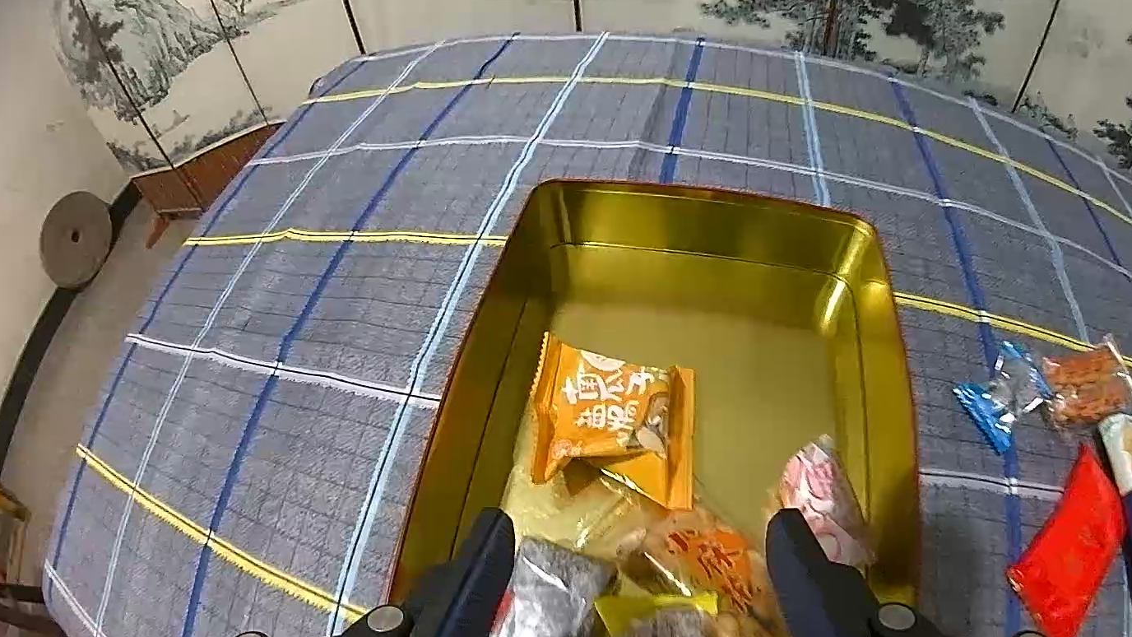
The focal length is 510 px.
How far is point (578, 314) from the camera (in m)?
0.26
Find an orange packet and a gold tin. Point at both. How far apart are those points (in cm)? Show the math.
Orange packet: pixel (614, 417), depth ≈ 19.7 cm
Gold tin: pixel (882, 290), depth ≈ 20.9 cm
Difference in the image plane ≈ 13.2 cm
Depth difference = 20.9 - 19.7 = 1.2 cm
Straight-line distance = √(difference in the image plane² + depth difference²) = √(13.2² + 1.2²) = 13.3 cm
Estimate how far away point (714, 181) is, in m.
0.31
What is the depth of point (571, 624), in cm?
15.8
